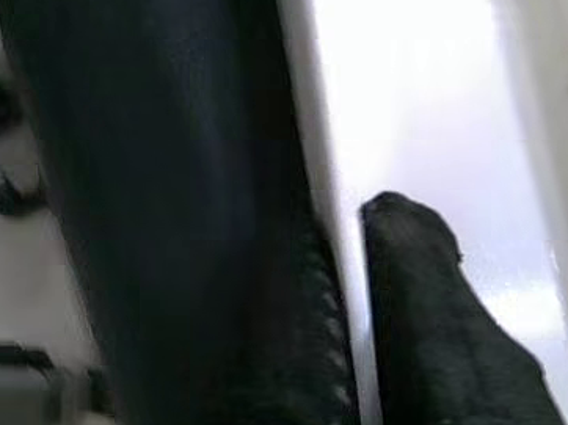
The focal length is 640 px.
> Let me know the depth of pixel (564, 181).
133 mm
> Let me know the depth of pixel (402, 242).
75 mm
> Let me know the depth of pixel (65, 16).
105 mm
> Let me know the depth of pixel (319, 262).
76 mm
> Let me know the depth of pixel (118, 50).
103 mm
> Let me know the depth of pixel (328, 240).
79 mm
